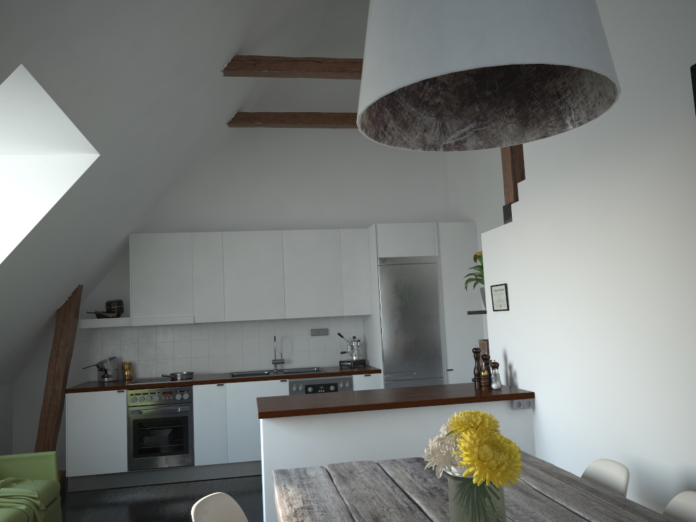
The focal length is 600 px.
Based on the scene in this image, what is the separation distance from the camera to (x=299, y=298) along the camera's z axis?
6.14 m

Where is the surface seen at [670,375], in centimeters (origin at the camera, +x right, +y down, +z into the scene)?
(134, 48, 251)

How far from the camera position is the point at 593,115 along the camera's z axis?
173 cm

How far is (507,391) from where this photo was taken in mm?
3807

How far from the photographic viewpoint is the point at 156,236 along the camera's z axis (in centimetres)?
597

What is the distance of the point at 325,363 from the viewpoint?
657cm

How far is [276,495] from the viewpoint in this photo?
2.23 meters

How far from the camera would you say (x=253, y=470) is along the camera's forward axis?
567cm

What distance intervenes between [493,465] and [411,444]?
2193mm

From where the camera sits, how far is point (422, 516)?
1903 mm

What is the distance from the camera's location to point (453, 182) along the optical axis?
22.5 feet

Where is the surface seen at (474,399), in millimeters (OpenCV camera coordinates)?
(764, 838, 3634)

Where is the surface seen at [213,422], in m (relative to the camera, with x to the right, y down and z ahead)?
(-1.25, 1.50, 5.60)

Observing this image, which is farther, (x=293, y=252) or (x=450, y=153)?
(x=450, y=153)

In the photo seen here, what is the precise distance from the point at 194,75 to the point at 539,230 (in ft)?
8.96

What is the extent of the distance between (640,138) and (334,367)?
4.40 meters

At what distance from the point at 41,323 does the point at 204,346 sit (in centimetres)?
159

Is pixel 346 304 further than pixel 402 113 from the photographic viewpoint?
Yes

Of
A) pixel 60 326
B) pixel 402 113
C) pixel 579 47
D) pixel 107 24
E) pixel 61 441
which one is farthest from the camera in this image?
pixel 61 441

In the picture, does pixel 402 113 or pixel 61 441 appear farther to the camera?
pixel 61 441

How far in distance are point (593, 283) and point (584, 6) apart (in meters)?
1.89

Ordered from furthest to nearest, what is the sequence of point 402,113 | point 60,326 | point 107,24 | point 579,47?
point 60,326 > point 107,24 > point 402,113 > point 579,47

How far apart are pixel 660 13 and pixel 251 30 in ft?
10.8
